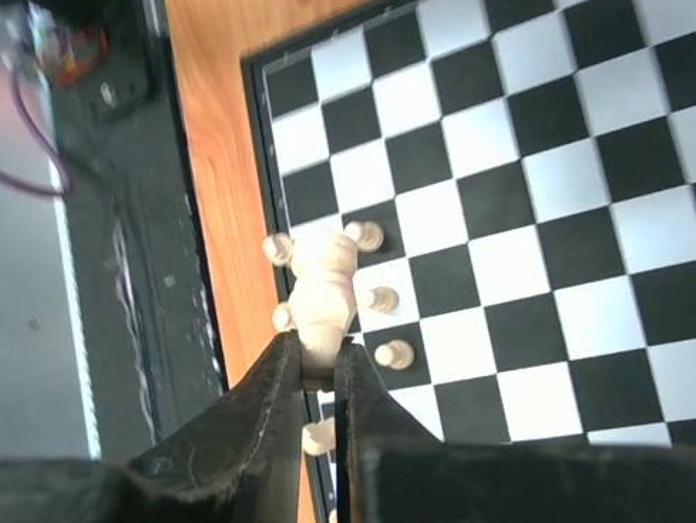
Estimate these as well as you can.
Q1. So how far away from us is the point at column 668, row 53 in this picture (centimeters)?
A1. around 29.7 centimeters

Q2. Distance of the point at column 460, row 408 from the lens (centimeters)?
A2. around 32.4 centimeters

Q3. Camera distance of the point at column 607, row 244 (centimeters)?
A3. around 30.1 centimeters

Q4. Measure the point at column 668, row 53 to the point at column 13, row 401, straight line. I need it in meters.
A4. around 0.521 meters

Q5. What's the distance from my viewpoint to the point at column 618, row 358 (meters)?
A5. around 0.294 meters

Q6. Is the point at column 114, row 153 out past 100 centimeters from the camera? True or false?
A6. false

